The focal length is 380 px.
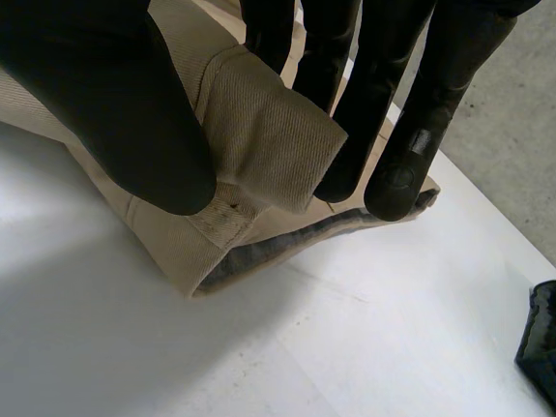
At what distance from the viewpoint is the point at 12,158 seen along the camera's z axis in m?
0.147

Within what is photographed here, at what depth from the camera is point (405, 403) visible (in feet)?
0.630

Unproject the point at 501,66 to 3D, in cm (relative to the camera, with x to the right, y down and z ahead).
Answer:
(32.4, -20.6, 55.2)

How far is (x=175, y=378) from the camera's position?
0.432ft

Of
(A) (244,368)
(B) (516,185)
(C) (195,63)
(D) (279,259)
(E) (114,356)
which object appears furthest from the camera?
(B) (516,185)

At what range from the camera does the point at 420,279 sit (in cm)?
28.4

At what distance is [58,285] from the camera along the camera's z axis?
12.8cm

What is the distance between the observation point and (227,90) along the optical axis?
99mm

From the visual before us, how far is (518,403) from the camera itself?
0.255m

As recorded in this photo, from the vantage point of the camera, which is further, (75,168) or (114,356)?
(75,168)

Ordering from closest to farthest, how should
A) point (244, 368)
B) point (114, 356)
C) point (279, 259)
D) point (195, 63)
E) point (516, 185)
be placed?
point (195, 63), point (114, 356), point (244, 368), point (279, 259), point (516, 185)

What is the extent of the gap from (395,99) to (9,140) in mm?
591

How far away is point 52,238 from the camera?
137mm

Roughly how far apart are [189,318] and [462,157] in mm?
580

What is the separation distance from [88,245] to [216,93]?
8.4cm

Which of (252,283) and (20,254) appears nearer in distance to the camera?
(20,254)

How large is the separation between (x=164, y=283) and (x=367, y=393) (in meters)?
0.110

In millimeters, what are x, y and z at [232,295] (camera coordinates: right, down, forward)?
(-20, 39, 170)

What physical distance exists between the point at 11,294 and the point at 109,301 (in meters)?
0.030

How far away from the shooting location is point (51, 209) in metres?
0.144

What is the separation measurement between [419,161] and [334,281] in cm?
11.8

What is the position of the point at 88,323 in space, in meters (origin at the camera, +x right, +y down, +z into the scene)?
(-0.063, 0.039, 0.126)

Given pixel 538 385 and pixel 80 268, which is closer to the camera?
pixel 80 268
